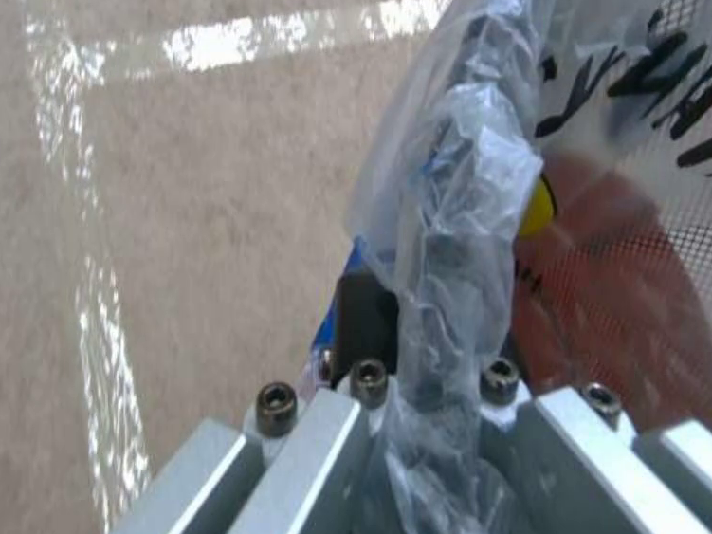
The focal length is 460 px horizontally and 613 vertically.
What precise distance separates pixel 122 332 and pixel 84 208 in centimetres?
9.7

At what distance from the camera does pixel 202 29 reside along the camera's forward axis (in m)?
0.512

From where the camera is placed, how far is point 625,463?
72 millimetres

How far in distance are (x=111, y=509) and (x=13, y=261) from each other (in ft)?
0.598

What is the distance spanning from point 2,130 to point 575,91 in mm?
485

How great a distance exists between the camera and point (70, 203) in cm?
42.6

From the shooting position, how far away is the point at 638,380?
8.23 inches

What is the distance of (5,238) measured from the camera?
1.327ft

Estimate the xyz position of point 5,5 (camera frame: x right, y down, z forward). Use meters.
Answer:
(-0.349, -0.196, 0.462)

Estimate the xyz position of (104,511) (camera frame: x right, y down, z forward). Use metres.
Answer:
(-0.197, 0.144, 0.365)

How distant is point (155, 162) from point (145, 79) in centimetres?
7.5

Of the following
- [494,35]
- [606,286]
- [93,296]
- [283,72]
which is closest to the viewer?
[494,35]

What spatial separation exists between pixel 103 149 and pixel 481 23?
439mm

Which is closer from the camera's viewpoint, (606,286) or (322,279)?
(606,286)

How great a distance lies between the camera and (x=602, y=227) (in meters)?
0.208

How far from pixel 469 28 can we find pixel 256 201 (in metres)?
0.389

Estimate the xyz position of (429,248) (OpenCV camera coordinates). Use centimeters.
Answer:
(1.6, -0.3, 9.9)

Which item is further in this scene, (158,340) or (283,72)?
(283,72)

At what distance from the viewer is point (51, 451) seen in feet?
1.208

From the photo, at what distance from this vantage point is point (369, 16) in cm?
58.1

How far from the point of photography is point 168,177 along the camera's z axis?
45.6 cm

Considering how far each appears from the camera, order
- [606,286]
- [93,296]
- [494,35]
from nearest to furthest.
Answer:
[494,35]
[606,286]
[93,296]

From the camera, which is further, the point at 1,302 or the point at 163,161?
the point at 163,161
